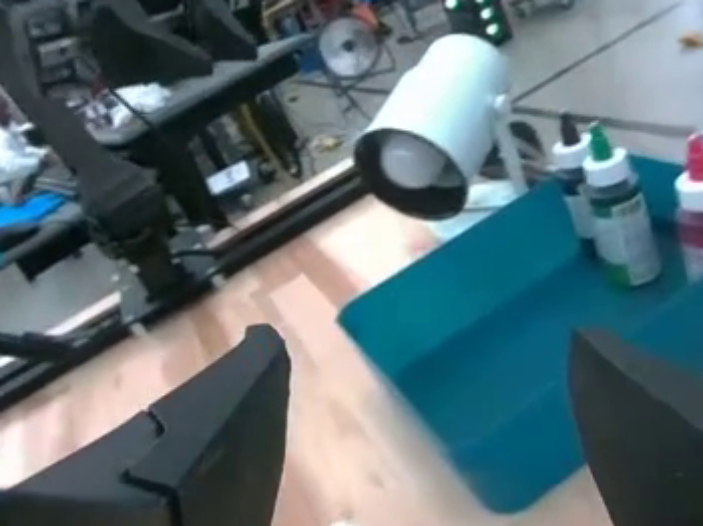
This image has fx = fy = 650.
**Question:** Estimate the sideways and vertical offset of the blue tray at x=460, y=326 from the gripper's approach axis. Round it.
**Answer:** right: 6cm, down: 18cm

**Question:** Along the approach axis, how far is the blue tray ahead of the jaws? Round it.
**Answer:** 35cm

